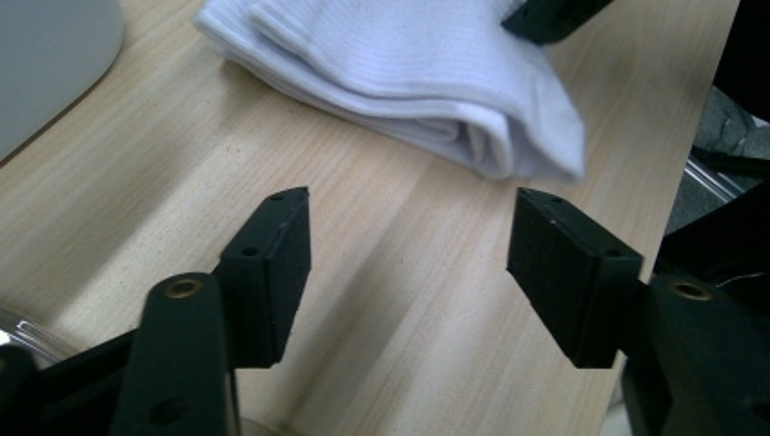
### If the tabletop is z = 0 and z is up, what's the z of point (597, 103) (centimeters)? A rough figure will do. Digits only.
0

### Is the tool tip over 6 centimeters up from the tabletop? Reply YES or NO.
NO

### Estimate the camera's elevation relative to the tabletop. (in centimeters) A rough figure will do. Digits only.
14

